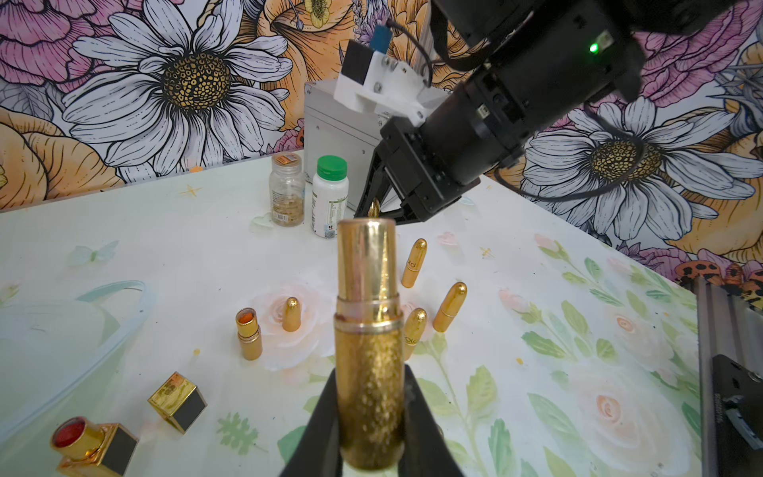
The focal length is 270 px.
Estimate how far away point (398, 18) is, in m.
0.630
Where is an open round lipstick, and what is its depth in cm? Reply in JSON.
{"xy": [248, 334], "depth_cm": 24.2}
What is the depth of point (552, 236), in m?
0.527
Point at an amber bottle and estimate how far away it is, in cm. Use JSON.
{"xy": [287, 194], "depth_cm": 38.1}
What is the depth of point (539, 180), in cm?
65.1
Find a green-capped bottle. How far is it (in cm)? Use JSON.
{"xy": [329, 198], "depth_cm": 36.5}
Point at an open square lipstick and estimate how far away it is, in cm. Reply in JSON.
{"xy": [94, 443], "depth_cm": 17.1}
